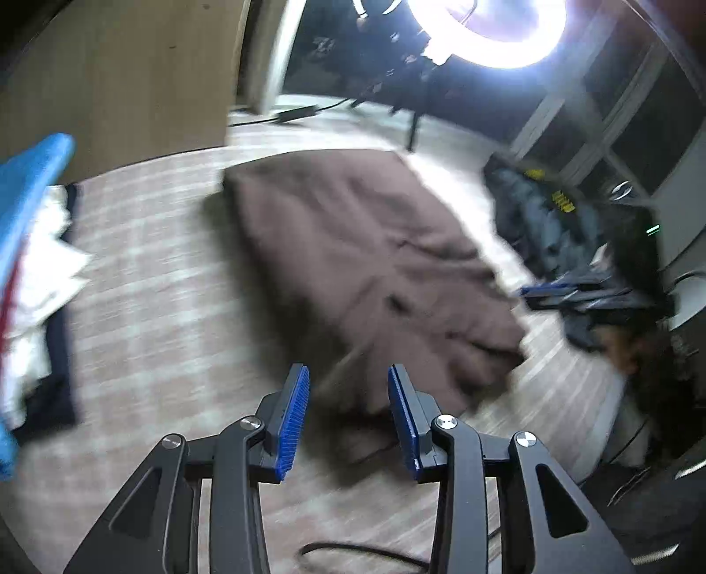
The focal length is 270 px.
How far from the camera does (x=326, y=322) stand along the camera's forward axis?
0.591ft

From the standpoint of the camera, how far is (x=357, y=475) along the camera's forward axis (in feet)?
0.52

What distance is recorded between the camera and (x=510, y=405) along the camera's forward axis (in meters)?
0.24

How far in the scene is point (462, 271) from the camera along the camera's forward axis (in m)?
0.26

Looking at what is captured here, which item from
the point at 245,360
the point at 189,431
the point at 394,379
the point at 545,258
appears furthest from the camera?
the point at 545,258

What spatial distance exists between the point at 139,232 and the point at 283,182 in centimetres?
15.0

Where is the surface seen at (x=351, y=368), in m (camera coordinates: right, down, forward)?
(0.000, 0.045, 0.169)

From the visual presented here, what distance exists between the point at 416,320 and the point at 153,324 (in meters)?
0.20

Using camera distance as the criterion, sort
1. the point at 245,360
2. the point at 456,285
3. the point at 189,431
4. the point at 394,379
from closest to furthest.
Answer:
the point at 394,379 → the point at 189,431 → the point at 245,360 → the point at 456,285

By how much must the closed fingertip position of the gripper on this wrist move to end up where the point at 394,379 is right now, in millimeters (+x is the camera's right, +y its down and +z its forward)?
(17, -3, -28)

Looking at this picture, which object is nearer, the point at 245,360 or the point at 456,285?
the point at 245,360

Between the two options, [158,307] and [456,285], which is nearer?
[158,307]

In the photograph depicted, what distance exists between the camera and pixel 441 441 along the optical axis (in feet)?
0.23

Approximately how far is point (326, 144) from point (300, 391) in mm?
390

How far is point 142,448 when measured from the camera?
4.59 inches

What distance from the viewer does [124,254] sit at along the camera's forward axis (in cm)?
17.6

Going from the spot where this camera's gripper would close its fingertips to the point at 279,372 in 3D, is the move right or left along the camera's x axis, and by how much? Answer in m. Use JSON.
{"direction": "left", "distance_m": 0.051}

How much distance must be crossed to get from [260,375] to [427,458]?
0.470ft

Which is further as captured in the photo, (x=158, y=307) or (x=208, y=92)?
(x=208, y=92)

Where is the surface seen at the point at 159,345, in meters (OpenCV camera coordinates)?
(-0.136, 0.033, 0.156)

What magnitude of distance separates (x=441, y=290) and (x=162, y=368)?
0.783 feet

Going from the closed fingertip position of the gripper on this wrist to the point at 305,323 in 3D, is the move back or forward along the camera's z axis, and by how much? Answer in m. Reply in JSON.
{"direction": "forward", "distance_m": 0.055}

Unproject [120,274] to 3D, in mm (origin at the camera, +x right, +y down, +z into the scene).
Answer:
(-195, -20, 167)

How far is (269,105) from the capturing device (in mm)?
358

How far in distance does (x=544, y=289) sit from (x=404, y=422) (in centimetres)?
18.7

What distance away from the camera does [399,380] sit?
100 millimetres

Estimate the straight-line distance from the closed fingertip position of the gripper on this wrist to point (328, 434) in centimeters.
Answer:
7.3
